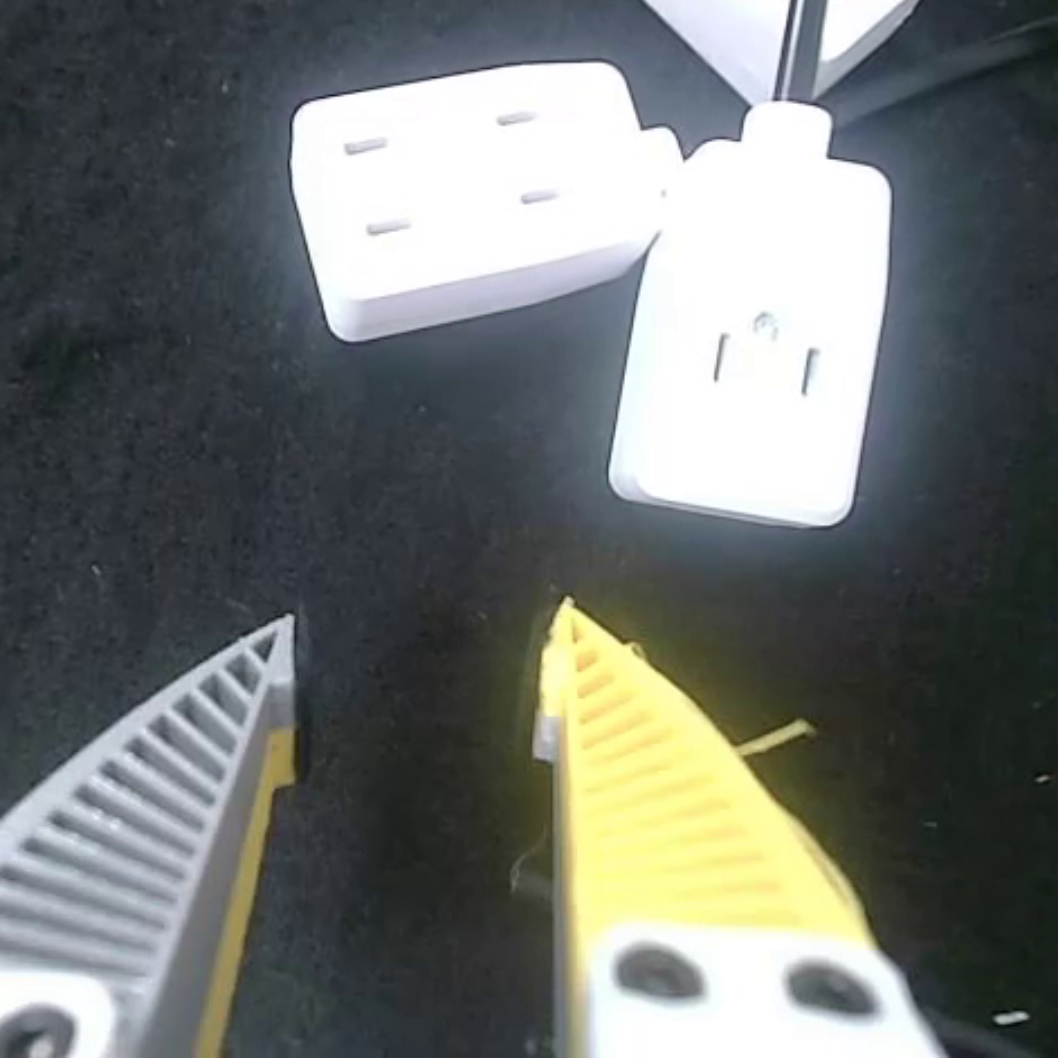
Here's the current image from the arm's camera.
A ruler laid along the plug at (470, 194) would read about 52 millimeters.
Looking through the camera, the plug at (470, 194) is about 136 millimeters away.
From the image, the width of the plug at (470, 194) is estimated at 32 millimeters.
